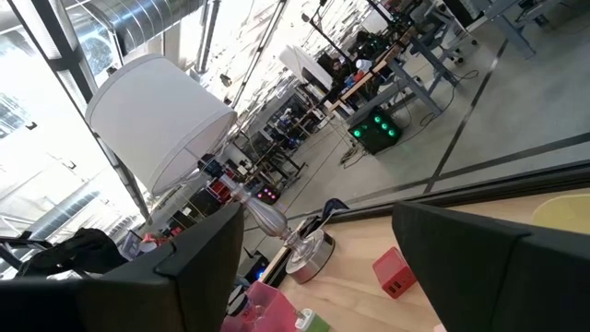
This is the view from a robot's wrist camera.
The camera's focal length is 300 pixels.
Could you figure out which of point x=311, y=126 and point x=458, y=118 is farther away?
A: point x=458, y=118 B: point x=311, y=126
B

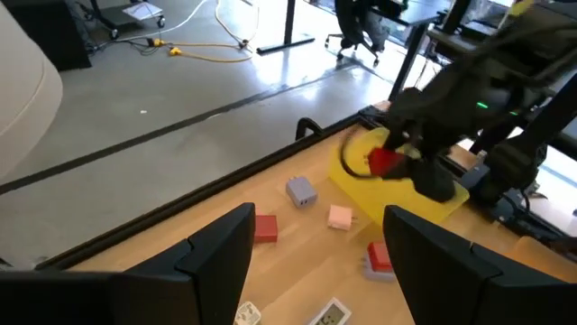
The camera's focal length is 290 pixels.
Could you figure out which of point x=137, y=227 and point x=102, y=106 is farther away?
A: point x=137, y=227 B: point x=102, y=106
B

